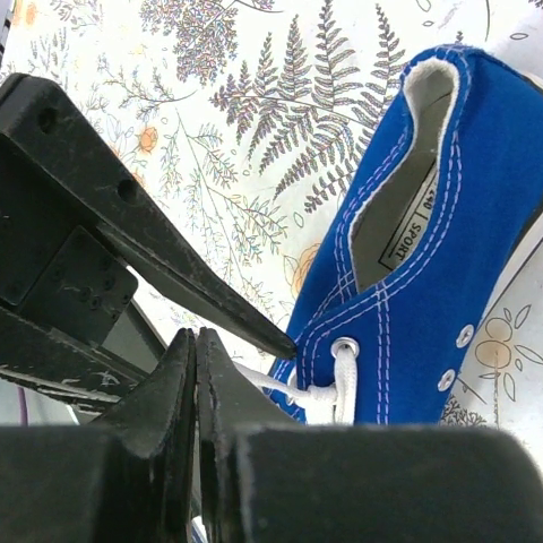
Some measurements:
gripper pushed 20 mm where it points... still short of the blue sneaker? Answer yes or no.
Yes.
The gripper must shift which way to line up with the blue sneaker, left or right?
Right.
